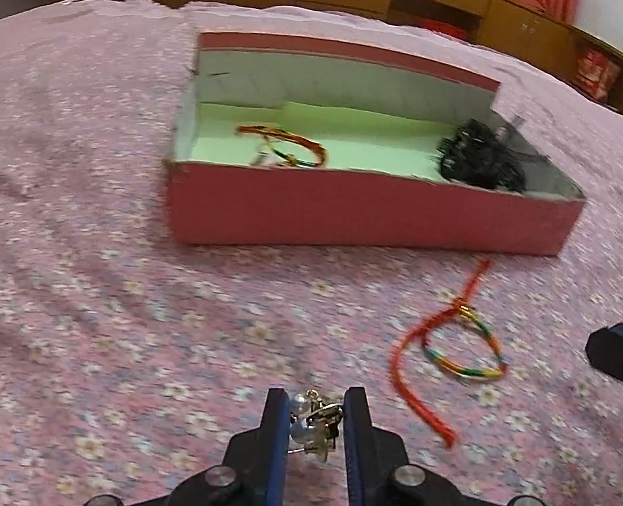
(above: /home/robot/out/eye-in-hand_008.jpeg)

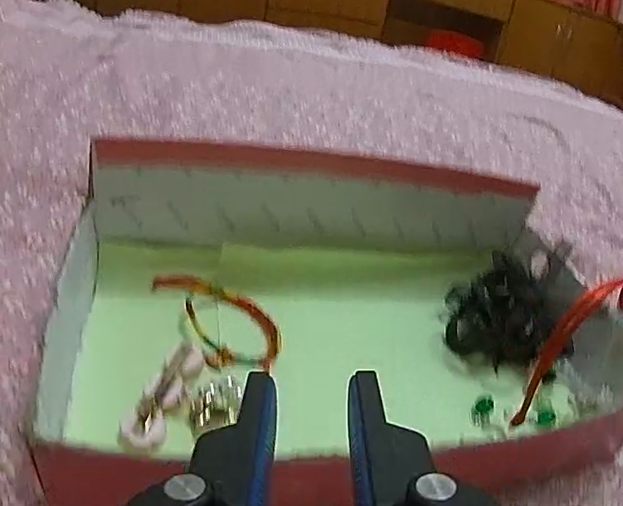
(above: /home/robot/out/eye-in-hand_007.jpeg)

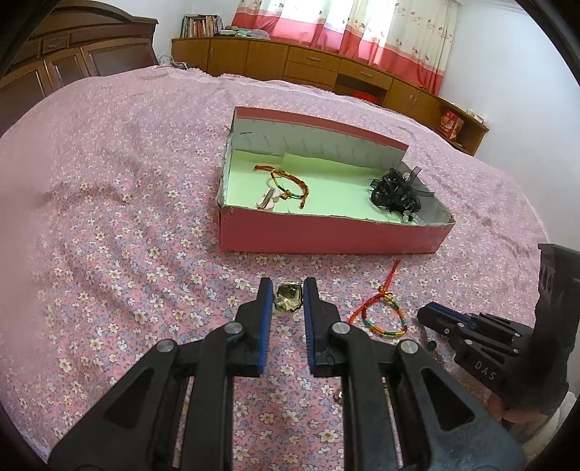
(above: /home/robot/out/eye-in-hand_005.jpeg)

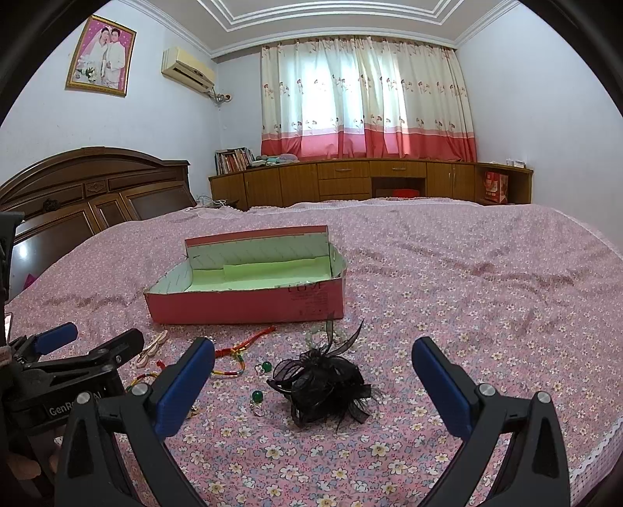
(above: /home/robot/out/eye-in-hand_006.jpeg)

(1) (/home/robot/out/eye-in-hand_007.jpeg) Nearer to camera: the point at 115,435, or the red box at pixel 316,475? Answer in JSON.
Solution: {"estimate": "red box at pixel 316,475"}
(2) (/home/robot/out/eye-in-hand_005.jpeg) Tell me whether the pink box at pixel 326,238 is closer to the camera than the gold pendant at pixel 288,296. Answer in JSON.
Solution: {"estimate": false}
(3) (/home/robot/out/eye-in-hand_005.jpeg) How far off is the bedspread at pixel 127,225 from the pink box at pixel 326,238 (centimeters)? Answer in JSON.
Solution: {"estimate_cm": 19.1}
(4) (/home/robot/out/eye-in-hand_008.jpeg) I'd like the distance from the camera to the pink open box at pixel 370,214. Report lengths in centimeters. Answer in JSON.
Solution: {"estimate_cm": 19.9}
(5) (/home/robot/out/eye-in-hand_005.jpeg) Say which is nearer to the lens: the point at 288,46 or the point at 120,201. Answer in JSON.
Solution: {"estimate": "point at 120,201"}
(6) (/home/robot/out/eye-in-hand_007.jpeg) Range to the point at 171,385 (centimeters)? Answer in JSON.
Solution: {"estimate_cm": 21.1}
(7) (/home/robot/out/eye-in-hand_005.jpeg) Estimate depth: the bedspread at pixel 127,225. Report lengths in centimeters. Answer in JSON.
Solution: {"estimate_cm": 17.8}
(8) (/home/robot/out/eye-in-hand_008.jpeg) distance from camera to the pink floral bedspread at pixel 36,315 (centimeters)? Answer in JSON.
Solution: {"estimate_cm": 14.8}
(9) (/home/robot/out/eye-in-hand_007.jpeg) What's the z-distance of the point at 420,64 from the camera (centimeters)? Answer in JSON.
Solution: {"estimate_cm": 104.8}
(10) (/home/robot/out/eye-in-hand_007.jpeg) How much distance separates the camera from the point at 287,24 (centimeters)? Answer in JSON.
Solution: {"estimate_cm": 202.6}
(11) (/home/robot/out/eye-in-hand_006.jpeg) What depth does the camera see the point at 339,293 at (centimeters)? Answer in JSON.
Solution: {"estimate_cm": 27.5}
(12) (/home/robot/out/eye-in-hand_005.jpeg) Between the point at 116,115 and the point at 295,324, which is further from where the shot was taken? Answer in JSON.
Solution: {"estimate": "point at 116,115"}
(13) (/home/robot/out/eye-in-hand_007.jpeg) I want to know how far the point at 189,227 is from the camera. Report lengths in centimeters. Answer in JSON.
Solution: {"estimate_cm": 27.9}
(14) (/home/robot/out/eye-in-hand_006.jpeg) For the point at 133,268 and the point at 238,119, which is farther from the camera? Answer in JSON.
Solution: {"estimate": "point at 238,119"}
